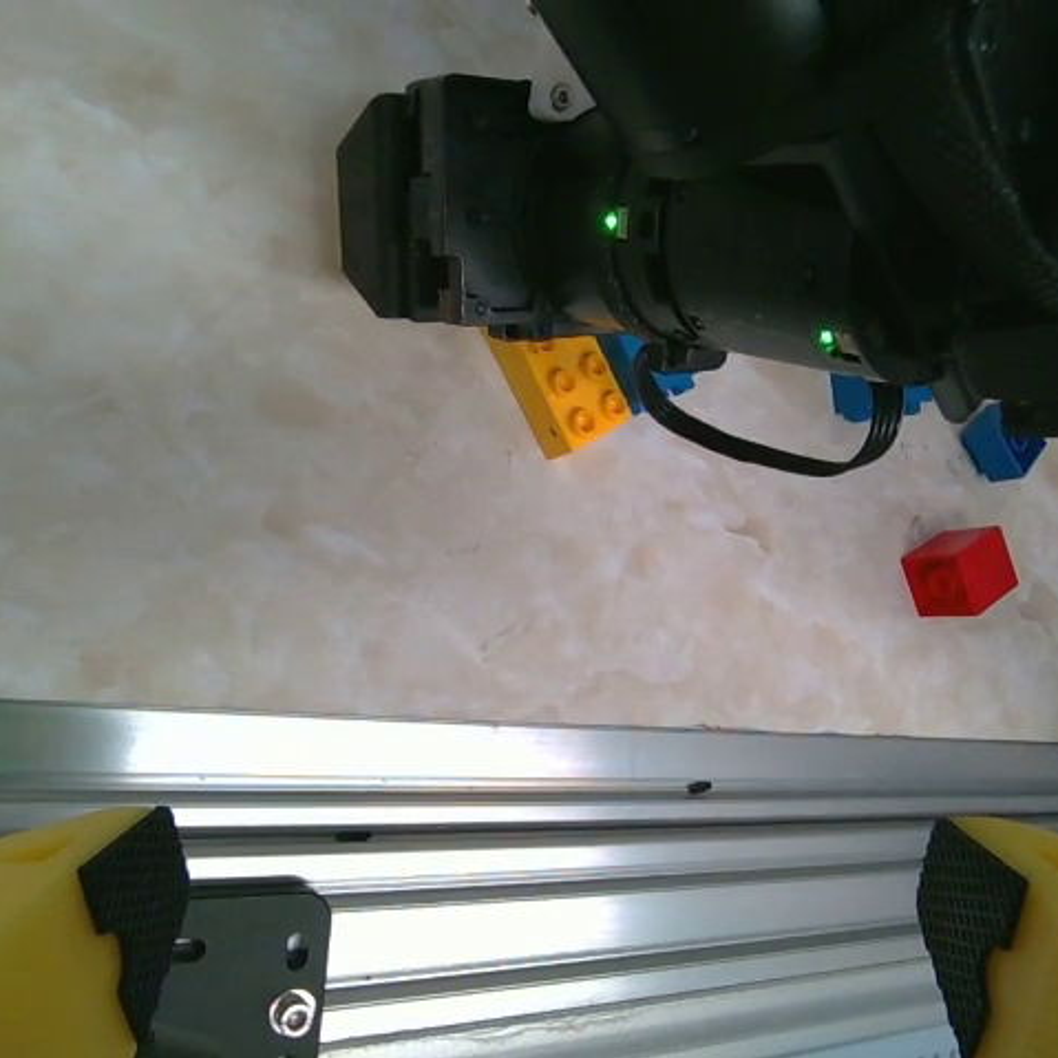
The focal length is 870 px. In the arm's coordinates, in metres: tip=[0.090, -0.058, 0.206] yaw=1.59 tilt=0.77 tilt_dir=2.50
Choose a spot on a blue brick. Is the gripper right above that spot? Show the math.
Blue brick: pixel (1006, 458)
Where the gripper would land: (218, 718)
Offset right in the picture ≈ 0.373 m
Offset up in the picture ≈ 0.118 m
Picture right, in the arm's axes = (cos(yaw), sin(yaw)) = (cos(1.59), sin(1.59)) = (-0.019, 1.000)
Picture up, in the arm's axes = (-sin(yaw), cos(yaw)) = (-1.000, -0.019)
Move = offset right * picture right + offset up * picture up = 0.373 * (-0.019, 1.000) + 0.118 * (-1.000, -0.019) = (-0.125, 0.371) m
Target = tip + move = (0.090, -0.058) + (-0.125, 0.371) = (-0.035, 0.313) m
Distance to move = sqrt((-0.125)^2 + 0.371^2) = 0.391 m
Lined up (within 0.02 m)? 0.391 >= 0.02, so no
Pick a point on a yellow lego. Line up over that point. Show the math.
Yellow lego: pixel (564, 381)
Where the gripper would land: (218, 718)
Offset right in the picture ≈ 0.110 m
Offset up in the picture ≈ 0.117 m
Picture right, in the arm's axes = (cos(yaw), sin(yaw)) = (cos(1.59), sin(1.59)) = (-0.019, 1.000)
Picture up, in the arm's axes = (-sin(yaw), cos(yaw)) = (-1.000, -0.019)
Move = offset right * picture right + offset up * picture up = 0.110 * (-0.019, 1.000) + 0.117 * (-1.000, -0.019) = (-0.119, 0.108) m
Target = tip + move = (0.090, -0.058) + (-0.119, 0.108) = (-0.029, 0.050) m
Distance to move = sqrt((-0.119)^2 + 0.108^2) = 0.161 m
Lined up before the move (within 0.02 m)? 0.161 >= 0.02, so no
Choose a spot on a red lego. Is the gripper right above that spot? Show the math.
Red lego: pixel (961, 573)
Where the gripper would land: (218, 718)
Offset right in the picture ≈ 0.318 m
Offset up in the picture ≈ 0.055 m
Picture right, in the arm's axes = (cos(yaw), sin(yaw)) = (cos(1.59), sin(1.59)) = (-0.019, 1.000)
Picture up, in the arm's axes = (-sin(yaw), cos(yaw)) = (-1.000, -0.019)
Move = offset right * picture right + offset up * picture up = 0.318 * (-0.019, 1.000) + 0.055 * (-1.000, -0.019) = (-0.061, 0.317) m
Target = tip + move = (0.090, -0.058) + (-0.061, 0.317) = (0.029, 0.259) m
Distance to move = sqrt((-0.061)^2 + 0.317^2) = 0.323 m
Lined up (within 0.02 m)? 0.323 >= 0.02, so no
